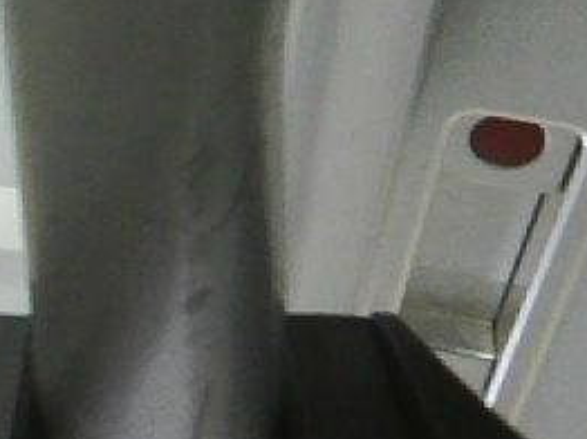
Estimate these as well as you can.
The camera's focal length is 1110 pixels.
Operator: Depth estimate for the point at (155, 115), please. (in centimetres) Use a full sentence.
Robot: From the lens, the point at (155, 115) is about 7.5 centimetres away.
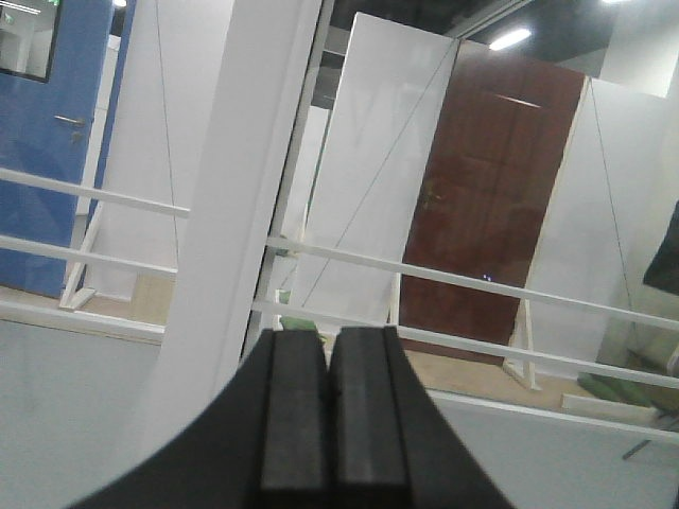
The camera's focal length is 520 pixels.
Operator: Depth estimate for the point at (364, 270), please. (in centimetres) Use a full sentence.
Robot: From the lens, the point at (364, 270) is about 54.1 centimetres away.
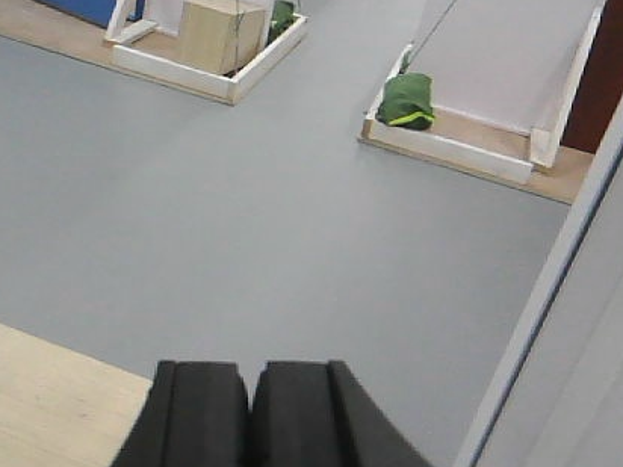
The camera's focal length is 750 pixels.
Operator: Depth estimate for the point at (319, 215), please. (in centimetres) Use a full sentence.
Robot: From the lens, the point at (319, 215) is about 225.6 centimetres away.
